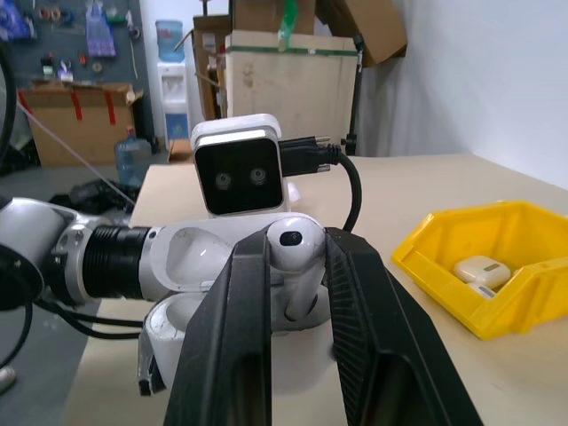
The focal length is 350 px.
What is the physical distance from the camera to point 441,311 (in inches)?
12.78

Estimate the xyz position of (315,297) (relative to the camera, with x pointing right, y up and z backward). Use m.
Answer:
(0.012, -0.028, -0.116)

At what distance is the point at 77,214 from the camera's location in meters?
0.255

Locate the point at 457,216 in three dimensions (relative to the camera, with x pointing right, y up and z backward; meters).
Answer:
(0.186, -0.003, -0.365)

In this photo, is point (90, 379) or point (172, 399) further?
point (90, 379)

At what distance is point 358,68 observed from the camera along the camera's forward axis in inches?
43.96

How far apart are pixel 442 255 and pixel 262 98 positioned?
825mm

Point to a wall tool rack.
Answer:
[67, 23]

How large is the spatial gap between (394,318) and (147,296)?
7.87 inches

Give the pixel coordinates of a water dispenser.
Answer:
[172, 67]

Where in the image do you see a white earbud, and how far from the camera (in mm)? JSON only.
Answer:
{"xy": [291, 245], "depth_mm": 96}

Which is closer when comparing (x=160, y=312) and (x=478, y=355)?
(x=160, y=312)

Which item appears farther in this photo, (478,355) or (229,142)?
(478,355)

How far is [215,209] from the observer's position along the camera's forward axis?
18.0cm

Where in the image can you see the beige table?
[496,191]

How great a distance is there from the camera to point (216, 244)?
0.145 m

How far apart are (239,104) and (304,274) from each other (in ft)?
3.327

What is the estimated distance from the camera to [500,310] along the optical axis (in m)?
0.272

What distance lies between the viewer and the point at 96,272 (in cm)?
22.7

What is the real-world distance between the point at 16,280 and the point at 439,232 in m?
0.359

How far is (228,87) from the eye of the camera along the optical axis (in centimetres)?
103.8
